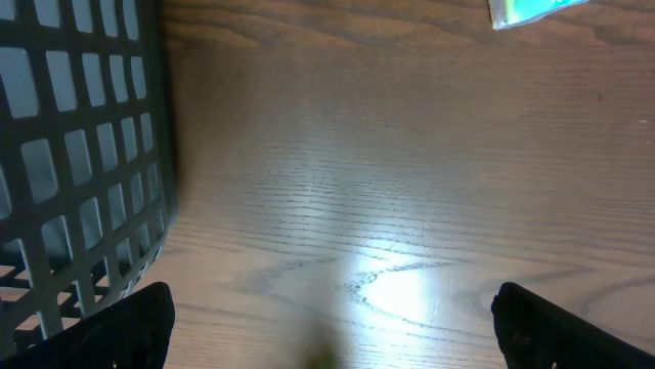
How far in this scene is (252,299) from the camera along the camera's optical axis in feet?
1.074

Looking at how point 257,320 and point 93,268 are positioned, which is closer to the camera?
point 93,268

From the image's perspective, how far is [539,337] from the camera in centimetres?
7.2

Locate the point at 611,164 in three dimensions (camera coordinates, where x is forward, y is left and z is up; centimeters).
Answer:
(25.6, -21.9, 1.6)

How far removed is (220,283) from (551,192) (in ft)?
1.004

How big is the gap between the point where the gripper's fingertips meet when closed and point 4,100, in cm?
13.7

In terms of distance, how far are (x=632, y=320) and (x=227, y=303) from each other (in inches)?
14.84

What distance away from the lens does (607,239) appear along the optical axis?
0.902ft

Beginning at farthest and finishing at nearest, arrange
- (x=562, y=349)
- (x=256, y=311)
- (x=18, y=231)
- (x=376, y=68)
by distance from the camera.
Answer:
(x=256, y=311) > (x=376, y=68) > (x=18, y=231) > (x=562, y=349)

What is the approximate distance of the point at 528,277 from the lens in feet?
0.960

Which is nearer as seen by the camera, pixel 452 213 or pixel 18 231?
pixel 18 231

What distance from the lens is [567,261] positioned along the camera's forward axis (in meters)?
0.285

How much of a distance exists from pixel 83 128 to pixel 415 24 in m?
0.217

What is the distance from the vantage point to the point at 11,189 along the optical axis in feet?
0.415

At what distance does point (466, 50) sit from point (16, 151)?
0.262 metres

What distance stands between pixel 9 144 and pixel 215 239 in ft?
0.646

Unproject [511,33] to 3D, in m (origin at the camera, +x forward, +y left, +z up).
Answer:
(0.234, -0.129, 0.108)

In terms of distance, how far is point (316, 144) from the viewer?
0.894ft

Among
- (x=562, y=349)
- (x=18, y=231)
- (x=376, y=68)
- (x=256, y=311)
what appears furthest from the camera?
(x=256, y=311)

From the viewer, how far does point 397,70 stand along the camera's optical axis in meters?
0.249

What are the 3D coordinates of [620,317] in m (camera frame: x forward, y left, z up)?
(0.297, -0.262, -0.119)

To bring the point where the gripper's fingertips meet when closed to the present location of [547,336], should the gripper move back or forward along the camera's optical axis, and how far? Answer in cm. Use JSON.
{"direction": "back", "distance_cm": 2.5}

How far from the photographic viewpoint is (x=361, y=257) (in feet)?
0.989

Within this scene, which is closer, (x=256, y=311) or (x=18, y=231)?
(x=18, y=231)

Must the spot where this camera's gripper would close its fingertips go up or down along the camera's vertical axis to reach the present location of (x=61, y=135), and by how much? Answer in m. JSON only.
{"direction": "up", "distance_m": 0.056}

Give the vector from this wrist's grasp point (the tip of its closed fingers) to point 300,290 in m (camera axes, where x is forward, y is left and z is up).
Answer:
(0.224, 0.028, -0.067)

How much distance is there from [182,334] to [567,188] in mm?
391
